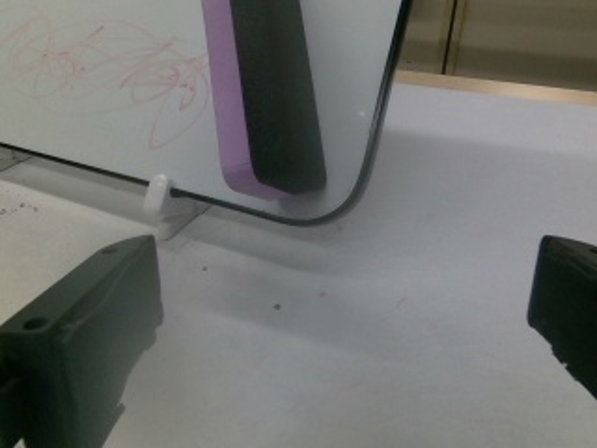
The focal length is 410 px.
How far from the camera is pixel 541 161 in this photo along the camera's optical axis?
27.6 centimetres

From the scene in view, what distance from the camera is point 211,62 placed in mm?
156

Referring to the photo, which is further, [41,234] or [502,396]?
[41,234]

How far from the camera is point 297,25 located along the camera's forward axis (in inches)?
7.39

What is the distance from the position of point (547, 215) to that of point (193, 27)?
227 mm

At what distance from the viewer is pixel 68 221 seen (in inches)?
9.72

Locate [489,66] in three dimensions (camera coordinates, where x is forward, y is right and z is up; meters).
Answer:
(1.281, 0.614, 0.507)

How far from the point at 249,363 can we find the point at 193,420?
3.0 cm

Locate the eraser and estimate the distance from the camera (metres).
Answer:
[273,96], 0.150 metres

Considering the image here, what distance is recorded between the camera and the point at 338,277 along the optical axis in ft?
0.66

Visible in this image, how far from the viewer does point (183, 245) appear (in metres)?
0.22

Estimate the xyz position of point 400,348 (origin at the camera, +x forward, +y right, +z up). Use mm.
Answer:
(168, 42, -52)

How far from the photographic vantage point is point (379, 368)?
0.16m

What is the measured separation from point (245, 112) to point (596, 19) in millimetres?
1394

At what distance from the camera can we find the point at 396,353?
0.17 metres

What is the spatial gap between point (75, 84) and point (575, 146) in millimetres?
343

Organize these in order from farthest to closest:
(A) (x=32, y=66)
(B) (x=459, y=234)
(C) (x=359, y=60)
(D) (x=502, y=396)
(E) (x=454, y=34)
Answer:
1. (E) (x=454, y=34)
2. (A) (x=32, y=66)
3. (B) (x=459, y=234)
4. (C) (x=359, y=60)
5. (D) (x=502, y=396)

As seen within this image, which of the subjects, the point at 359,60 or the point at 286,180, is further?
the point at 359,60
